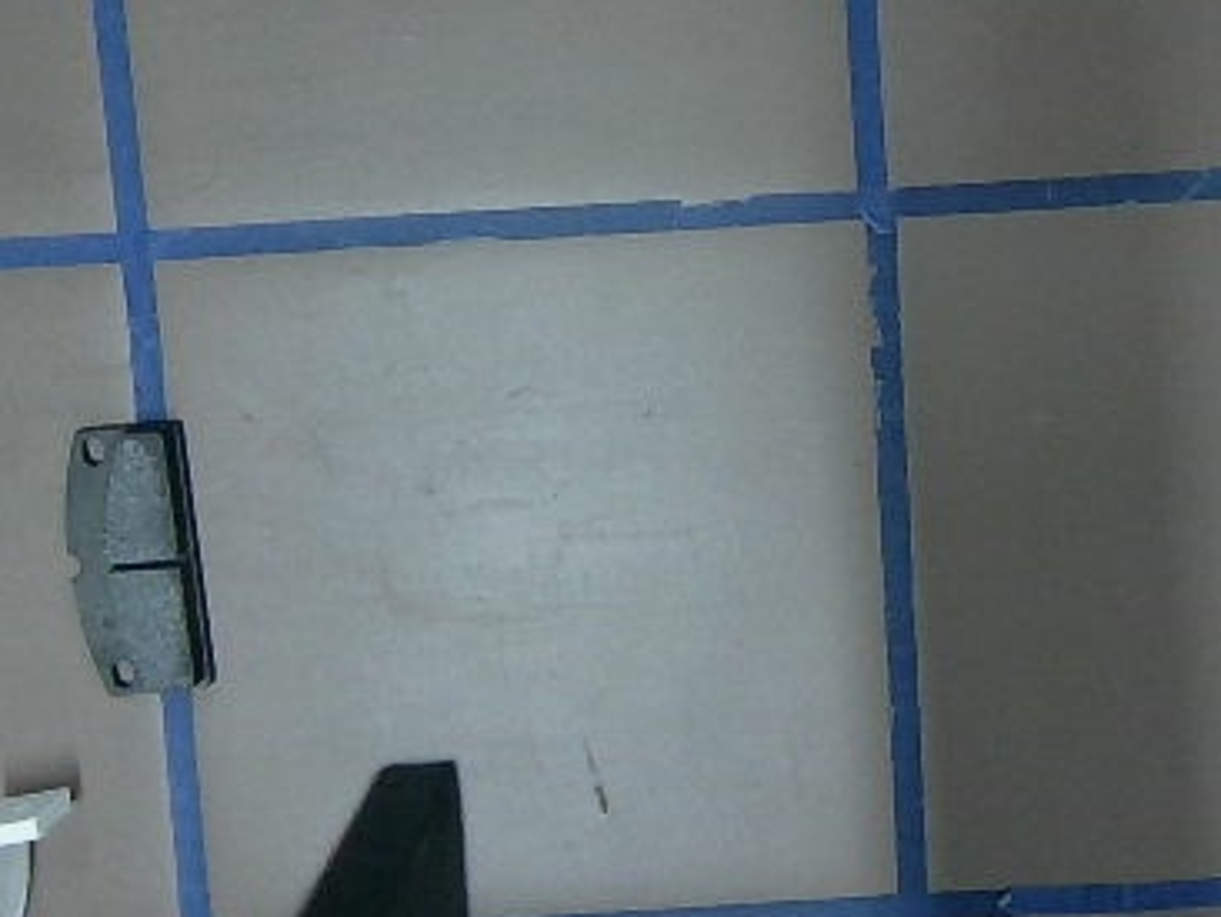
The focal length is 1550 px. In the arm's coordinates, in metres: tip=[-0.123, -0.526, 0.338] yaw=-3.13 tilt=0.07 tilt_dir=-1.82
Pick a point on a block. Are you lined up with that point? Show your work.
Block: at (141, 561)
Where the gripper would land: (833, 365)
Gap right in the image ≈ -0.224 m
Gap up in the image ≈ -0.058 m
Image right, in the arm's axes = (cos(yaw), sin(yaw)) = (cos(-3.13), sin(-3.13)) = (-1.000, -0.012)
Image up, in the arm's axes = (-sin(yaw), cos(yaw)) = (0.012, -1.000)
Move = gap right × image right + gap up × image up = -0.224 × (-1.000, -0.012) + (-0.058) × (0.012, -1.000) = (0.223, 0.061) m
Goal = tip + move = (-0.123, -0.526) + (0.223, 0.061) = (0.100, -0.465) m
Distance to move = √(0.223² + 0.061²) = 0.231 m
Lined up (within 0.02 m)? 0.231 ≥ 0.02, so no
